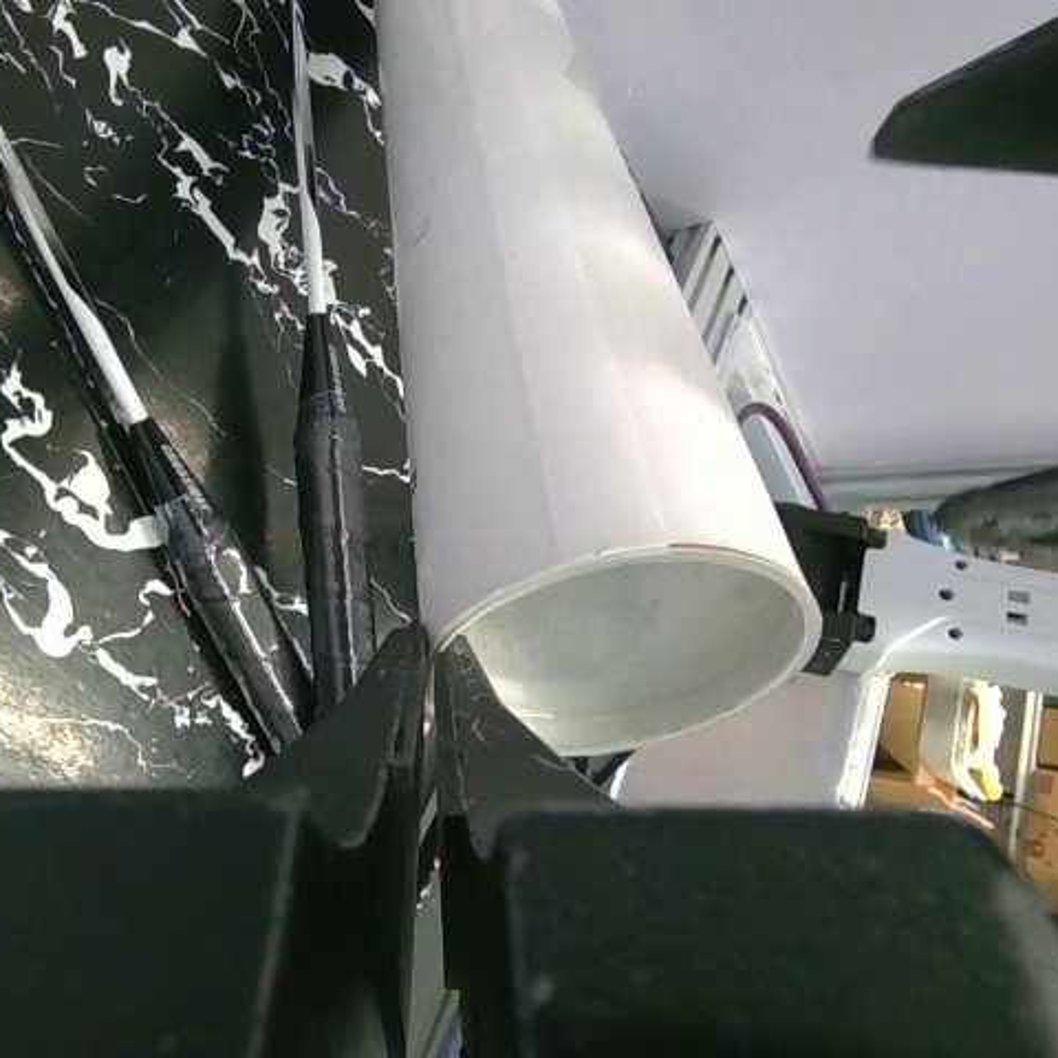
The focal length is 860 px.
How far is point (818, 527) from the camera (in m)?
0.427
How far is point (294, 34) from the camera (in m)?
0.352
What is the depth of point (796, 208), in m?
0.618
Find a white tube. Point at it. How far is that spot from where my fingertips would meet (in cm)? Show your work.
Where the fingertips would meet: at (426, 648), depth ≈ 14.9 cm
White tube: at (602, 549), depth ≈ 12.2 cm
Forward = object depth − fingertip depth = 12.2 − 14.9 = -2.7 cm
Right of the fingertips ≈ 2.5 cm
Down from the fingertips ≈ -1.7 cm
Straight-line distance = √(forward² + right² + down²) = √((-2.7)² + 2.5² + (-1.7)²) = 4.1 cm
